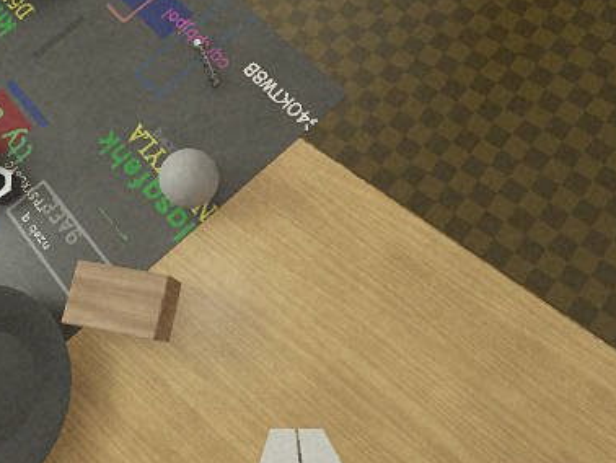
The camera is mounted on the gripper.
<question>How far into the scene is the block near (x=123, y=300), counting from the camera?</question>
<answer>12.0 in.</answer>
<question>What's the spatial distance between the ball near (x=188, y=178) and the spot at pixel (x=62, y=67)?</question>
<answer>7.0 in.</answer>
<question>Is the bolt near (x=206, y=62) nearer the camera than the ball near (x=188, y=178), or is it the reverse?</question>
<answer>The ball.</answer>
